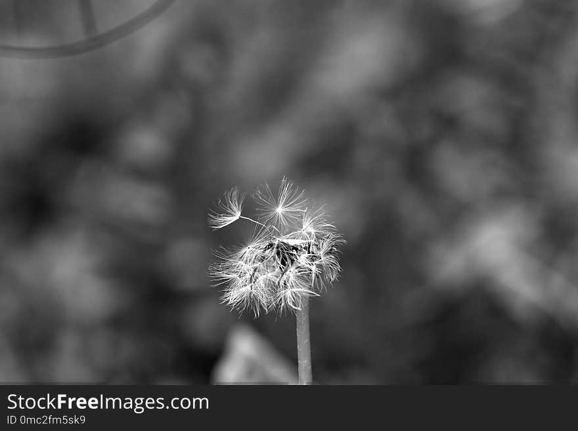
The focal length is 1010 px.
1. Camera-to-dandelion seed @ <280, 204> range? (Unit: mm) No need to be exact. Digits only.
292
2. How far should the jaws open to grab the dandelion @ <277, 258>? (Unit: mm) No need to be exact. Digits only.
33
3. need width of the dandelion seed @ <280, 204>
(Unit: mm) No need to be exact. Digits only.
15
4. How distant is the dandelion @ <277, 258> from the dandelion seed @ <280, 204>? (Unit: mm) No need to be exact. Digits only.
65
